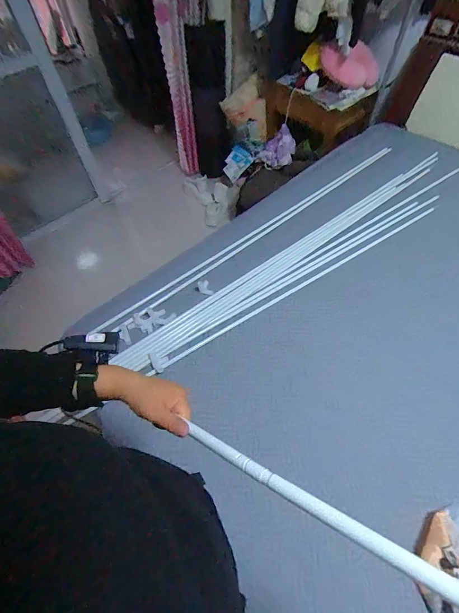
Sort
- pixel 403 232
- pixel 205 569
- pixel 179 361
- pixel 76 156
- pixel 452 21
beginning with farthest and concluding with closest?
pixel 76 156, pixel 452 21, pixel 403 232, pixel 179 361, pixel 205 569

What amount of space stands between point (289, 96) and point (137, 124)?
122.8 centimetres

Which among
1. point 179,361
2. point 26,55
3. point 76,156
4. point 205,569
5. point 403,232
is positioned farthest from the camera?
point 76,156

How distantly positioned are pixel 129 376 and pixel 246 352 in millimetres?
630

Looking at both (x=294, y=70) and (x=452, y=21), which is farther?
(x=294, y=70)

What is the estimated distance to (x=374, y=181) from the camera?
1.45m

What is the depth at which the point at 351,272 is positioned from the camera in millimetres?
1185

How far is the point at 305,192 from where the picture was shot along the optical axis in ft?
4.71

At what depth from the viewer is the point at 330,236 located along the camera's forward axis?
1.28m

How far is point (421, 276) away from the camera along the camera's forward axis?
3.842 feet

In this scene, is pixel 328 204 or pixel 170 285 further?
pixel 328 204

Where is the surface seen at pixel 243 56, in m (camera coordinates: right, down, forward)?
(0.080, -1.461, 1.826)

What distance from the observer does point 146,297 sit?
114.4 cm

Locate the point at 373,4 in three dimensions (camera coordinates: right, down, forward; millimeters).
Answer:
(639, -1343, 1389)

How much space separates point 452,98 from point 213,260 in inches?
57.68

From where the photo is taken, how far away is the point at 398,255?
3.979 feet

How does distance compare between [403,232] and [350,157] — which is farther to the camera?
[350,157]

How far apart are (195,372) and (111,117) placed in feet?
7.74

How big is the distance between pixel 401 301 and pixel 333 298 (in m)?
0.23

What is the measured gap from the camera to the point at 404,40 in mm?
1519

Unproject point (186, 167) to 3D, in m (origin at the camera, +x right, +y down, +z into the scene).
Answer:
(-0.340, -1.089, 2.445)

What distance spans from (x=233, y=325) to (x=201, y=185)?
1.60m

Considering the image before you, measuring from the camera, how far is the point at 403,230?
1294 millimetres
